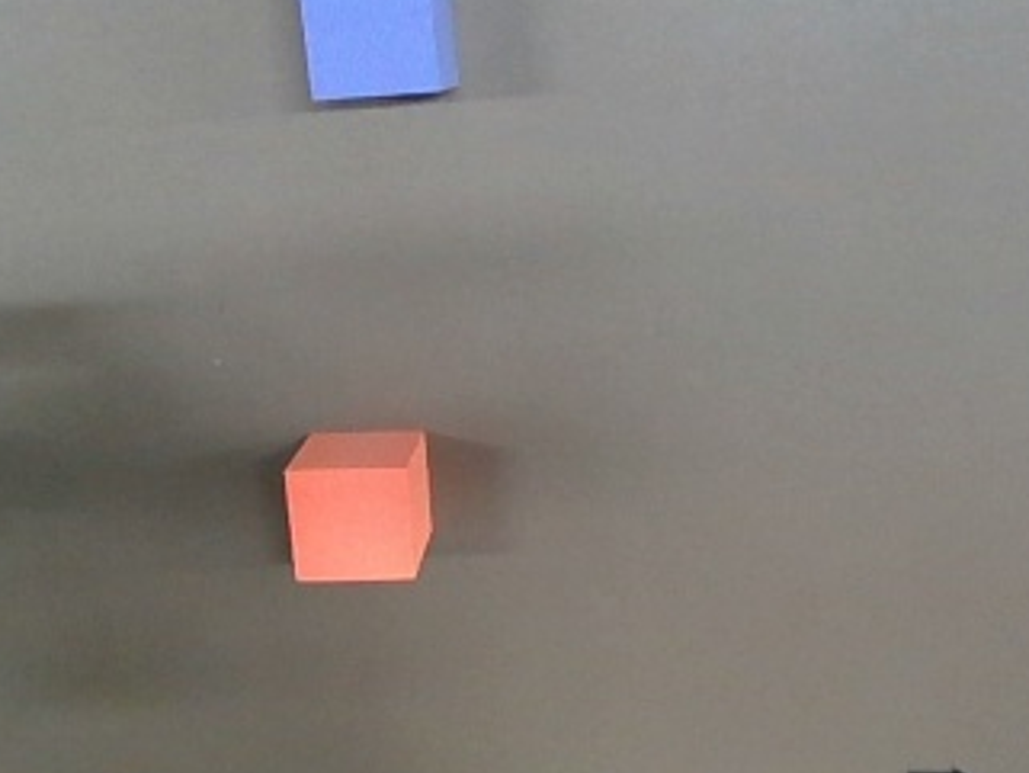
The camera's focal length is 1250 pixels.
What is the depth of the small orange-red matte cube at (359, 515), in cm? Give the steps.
True span: about 7.5 cm
Opposite edges: (356, 435), (362, 579)
Span in the image = sqrt((362 - 356)^2 + (579 - 435)^2) = 144 px
Depth = focal length * true span / span in the image = 1250 * 7.5 / 144 = 65.1 cm
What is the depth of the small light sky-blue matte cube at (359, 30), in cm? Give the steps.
True span: about 6.7 cm
Opposite edges: (306, 35), (452, 23)
Span in the image = sqrt((452 - 306)^2 + (35 - 23)^2) = 146 px
Depth = focal length * true span / span in the image = 1250 * 6.7 / 146 = 57.4 cm
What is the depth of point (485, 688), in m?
0.706
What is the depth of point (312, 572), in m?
0.625
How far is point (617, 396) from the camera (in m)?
0.659
